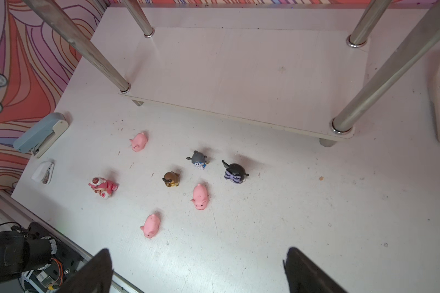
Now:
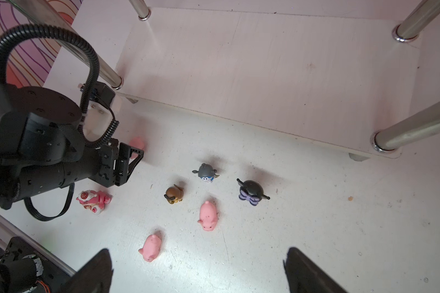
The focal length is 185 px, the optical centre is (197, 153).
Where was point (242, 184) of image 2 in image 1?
[227, 166]
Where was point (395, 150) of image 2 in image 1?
[348, 131]
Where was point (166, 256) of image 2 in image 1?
[164, 234]
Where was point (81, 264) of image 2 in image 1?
[90, 243]
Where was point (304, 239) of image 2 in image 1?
[282, 214]
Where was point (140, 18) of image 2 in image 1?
[146, 35]
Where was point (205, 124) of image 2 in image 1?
[199, 121]
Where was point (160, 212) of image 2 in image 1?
[160, 196]
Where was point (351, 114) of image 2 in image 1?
[314, 105]
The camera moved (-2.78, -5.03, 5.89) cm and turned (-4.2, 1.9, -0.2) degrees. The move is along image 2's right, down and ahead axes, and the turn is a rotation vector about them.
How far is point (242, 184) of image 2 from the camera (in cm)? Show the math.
In image 1: (227, 166)
Lens distortion: small
Corrected for the turn = (227, 166) rotated by (4.2, -1.9, 0.2) degrees = (221, 152)
Parallax in y = 152 - 184 = -32 px
Pixels from centre = 152 - 153 = -1 px
Depth = (focal length × move down - pixels from centre × move ahead) / parallax = (185 × (-5.03) - (-1) × 5.89) / (-32) = (-930.55 - (-5.89)) / (-32) = -924.66 / (-32) = 28.9 cm
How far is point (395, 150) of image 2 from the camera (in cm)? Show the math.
In image 1: (348, 131)
Lens distortion: small
Corrected for the turn = (348, 131) rotated by (4.2, -1.9, 0.2) degrees = (340, 118)
Parallax in x = 340 - 395 = -55 px
Pixels from centre = 340 - 197 = 143 px
Depth = (focal length × move right - pixels from centre × move ahead) / parallax = (185 × (-2.78) - 143 × 5.89) / (-55) = (-514.3 - 842.27) / (-55) = -1356.57 / (-55) = 24.7 cm
